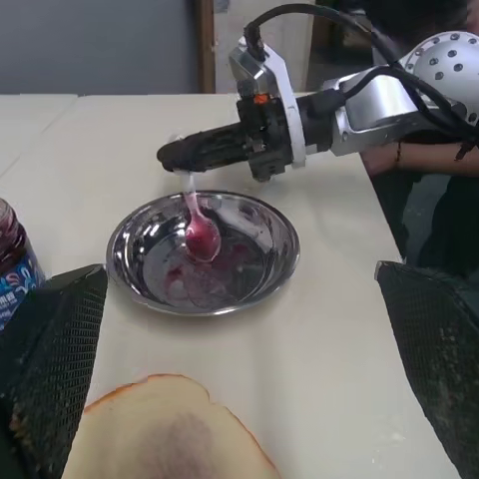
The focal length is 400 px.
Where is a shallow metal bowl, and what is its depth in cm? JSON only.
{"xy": [150, 264], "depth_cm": 29.9}
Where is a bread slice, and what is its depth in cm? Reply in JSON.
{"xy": [157, 428], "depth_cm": 20.1}
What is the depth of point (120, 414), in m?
0.21
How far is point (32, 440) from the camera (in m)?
0.06
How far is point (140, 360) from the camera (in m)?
0.24
